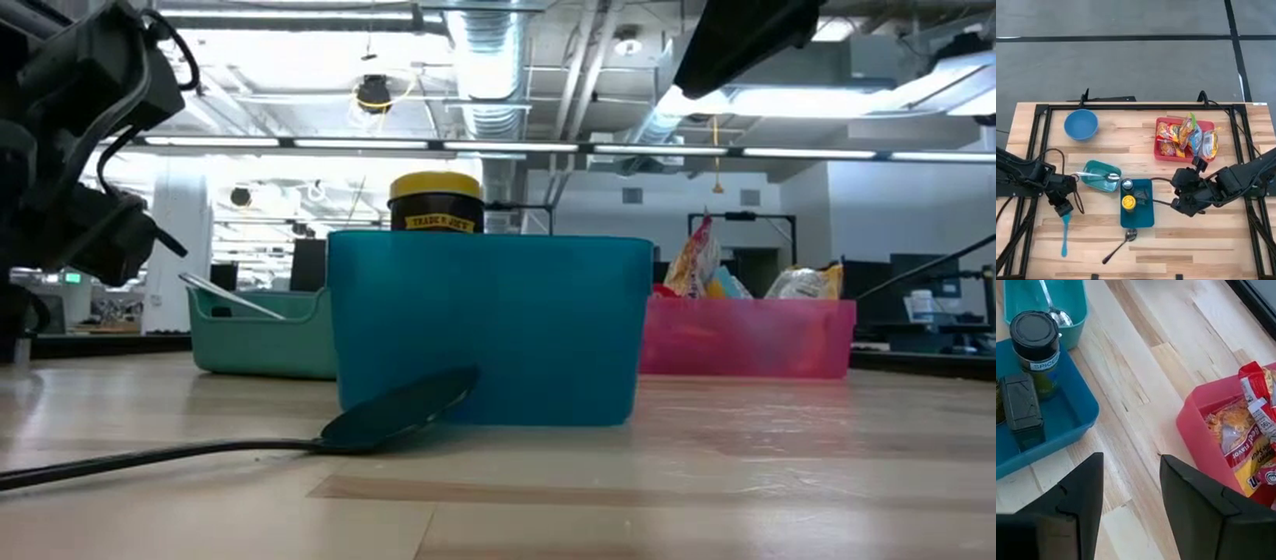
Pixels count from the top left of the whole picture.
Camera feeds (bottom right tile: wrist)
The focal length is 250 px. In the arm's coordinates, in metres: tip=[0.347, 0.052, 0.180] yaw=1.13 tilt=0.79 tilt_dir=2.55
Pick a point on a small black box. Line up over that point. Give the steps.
Small black box: at (1022, 407)
Going straight down, the gripper lands at: (1093, 506)
Offset right in the image ~ -0.073 m
Offset up in the image ~ 0.075 m
Image right, in the arm's axes = (cos(yaw), sin(yaw)) = (cos(1.13), sin(1.13)) = (0.427, 0.904)
Image up, in the arm's axes = (-sin(yaw), cos(yaw)) = (-0.904, 0.427)
Move = offset right * image right + offset up * image up = -0.073 * (0.427, 0.904) + 0.075 * (-0.904, 0.427) = (-0.099, -0.034) m
Goal = tip + move = (0.347, 0.052) + (-0.099, -0.034) = (0.248, 0.018) m
Distance to move = sqrt((-0.099)**2 + (-0.034)**2) = 0.105 m
Lined up to begin with (within 0.02 m)? 0.105 >= 0.02, so no
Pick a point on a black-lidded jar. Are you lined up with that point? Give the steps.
Black-lidded jar: at (1033, 334)
Going straight down, the gripper lands at: (1093, 506)
Offset right in the image ~ -0.069 m
Offset up in the image ~ 0.139 m
Image right, in the arm's axes = (cos(yaw), sin(yaw)) = (cos(1.13), sin(1.13)) = (0.427, 0.904)
Image up, in the arm's axes = (-sin(yaw), cos(yaw)) = (-0.904, 0.427)
Move = offset right * image right + offset up * image up = -0.069 * (0.427, 0.904) + 0.139 * (-0.904, 0.427) = (-0.155, -0.003) m
Goal = tip + move = (0.347, 0.052) + (-0.155, -0.003) = (0.192, 0.049) m
Distance to move = sqrt((-0.155)**2 + (-0.003)**2) = 0.155 m
Lined up (within 0.02 m)? 0.155 >= 0.02, so no
